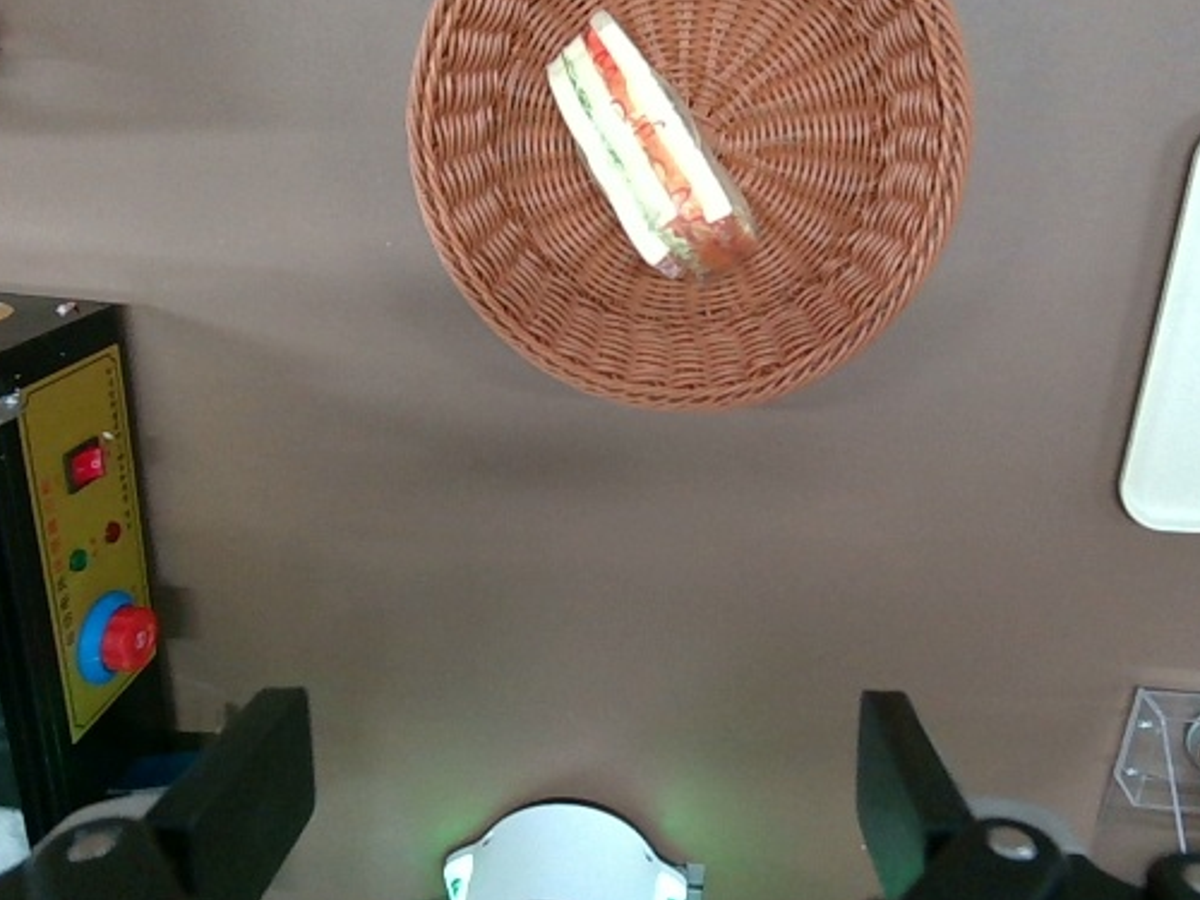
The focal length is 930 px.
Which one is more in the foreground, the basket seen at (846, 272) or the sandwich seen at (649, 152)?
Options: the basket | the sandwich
the sandwich

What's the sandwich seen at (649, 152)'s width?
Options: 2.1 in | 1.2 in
2.1 in

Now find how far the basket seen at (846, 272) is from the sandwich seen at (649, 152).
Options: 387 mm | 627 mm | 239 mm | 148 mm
148 mm

